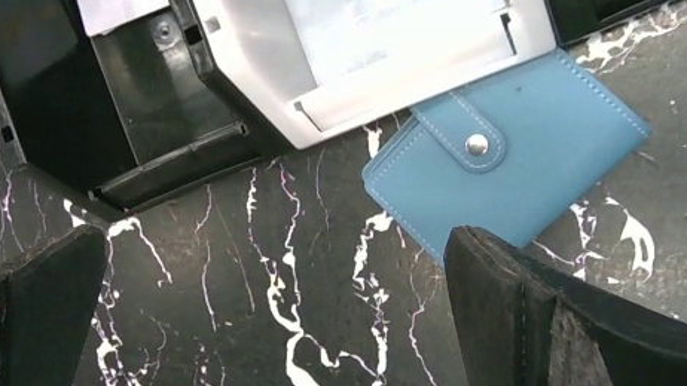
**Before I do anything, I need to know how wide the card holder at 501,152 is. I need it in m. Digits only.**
0.071

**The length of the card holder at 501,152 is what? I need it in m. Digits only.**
0.102

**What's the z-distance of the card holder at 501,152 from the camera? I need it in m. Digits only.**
0.251

